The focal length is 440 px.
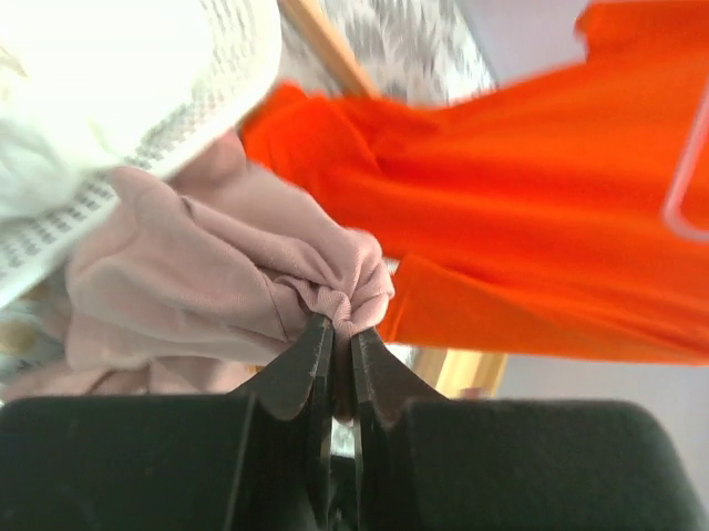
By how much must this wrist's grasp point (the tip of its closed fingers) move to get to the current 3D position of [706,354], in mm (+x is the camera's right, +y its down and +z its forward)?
(203, 30, 91)

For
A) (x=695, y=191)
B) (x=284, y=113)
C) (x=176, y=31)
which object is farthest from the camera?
(x=284, y=113)

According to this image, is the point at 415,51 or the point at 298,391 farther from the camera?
the point at 415,51

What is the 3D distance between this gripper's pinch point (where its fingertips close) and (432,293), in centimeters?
19.8

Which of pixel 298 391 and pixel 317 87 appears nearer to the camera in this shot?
pixel 298 391

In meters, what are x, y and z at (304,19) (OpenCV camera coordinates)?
(-0.043, -0.259, 0.445)

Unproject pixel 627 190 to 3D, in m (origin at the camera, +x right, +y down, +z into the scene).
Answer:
(0.221, -0.062, 0.337)

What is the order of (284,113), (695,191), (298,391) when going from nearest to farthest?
(298,391) → (695,191) → (284,113)

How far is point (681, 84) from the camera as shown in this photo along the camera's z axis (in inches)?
14.49

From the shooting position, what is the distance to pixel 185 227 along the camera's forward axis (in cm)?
17.4

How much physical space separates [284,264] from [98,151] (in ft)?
0.74

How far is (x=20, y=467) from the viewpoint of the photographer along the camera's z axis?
0.03 meters

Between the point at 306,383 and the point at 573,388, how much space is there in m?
0.93

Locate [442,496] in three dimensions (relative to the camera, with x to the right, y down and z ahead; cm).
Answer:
(0.7, 1.8, 3.3)

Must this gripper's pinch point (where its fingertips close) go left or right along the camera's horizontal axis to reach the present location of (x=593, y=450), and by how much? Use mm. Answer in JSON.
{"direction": "right", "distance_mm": 19}

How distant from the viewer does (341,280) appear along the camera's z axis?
151mm

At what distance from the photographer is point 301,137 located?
0.45 meters

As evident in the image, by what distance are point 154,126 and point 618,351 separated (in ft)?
1.28

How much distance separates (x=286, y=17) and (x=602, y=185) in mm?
346

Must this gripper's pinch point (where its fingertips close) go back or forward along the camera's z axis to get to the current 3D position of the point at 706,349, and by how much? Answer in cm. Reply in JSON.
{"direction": "forward", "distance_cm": 9.2}

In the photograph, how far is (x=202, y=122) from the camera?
329mm

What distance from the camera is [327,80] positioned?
0.50 m

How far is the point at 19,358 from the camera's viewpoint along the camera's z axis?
1.101 feet

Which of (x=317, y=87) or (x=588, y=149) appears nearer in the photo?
(x=588, y=149)

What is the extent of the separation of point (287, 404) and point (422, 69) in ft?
2.10

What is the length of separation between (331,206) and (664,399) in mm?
734

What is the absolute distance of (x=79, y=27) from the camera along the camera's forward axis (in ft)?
0.98
